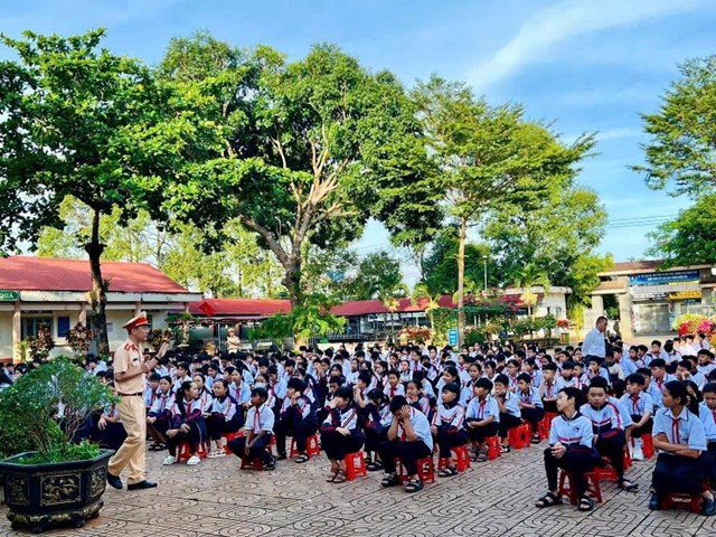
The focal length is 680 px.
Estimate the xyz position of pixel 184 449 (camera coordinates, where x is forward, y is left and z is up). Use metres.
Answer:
(9.29, 2.37, -2.46)

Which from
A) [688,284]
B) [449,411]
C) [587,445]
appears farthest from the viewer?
[688,284]

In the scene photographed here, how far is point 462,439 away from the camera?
25.9 ft

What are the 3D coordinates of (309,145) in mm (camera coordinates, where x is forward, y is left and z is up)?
(28062, 1999, 5032)

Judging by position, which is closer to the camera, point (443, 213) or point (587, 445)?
point (587, 445)

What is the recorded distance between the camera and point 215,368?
1259 cm

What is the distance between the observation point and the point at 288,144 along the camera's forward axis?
27625 mm

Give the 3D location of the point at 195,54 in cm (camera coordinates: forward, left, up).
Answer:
(2548, 607, 799)

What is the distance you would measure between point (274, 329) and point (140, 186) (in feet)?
30.9

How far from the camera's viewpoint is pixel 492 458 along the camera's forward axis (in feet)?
28.5

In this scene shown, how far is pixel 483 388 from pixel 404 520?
9.09ft

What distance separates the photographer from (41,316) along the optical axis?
24.8 meters

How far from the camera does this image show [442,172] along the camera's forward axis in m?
26.3

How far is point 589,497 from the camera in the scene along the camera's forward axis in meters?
6.19

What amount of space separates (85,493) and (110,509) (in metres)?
0.74

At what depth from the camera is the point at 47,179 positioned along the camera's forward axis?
15.9m

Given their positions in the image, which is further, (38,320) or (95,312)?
(38,320)

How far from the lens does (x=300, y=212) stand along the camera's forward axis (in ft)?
91.4

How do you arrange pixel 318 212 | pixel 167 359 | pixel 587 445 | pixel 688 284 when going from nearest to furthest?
pixel 587 445 → pixel 167 359 → pixel 318 212 → pixel 688 284

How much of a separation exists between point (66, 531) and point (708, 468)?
563 centimetres

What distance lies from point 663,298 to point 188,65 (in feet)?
100

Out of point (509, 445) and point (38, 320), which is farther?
point (38, 320)

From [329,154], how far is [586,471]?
2202cm
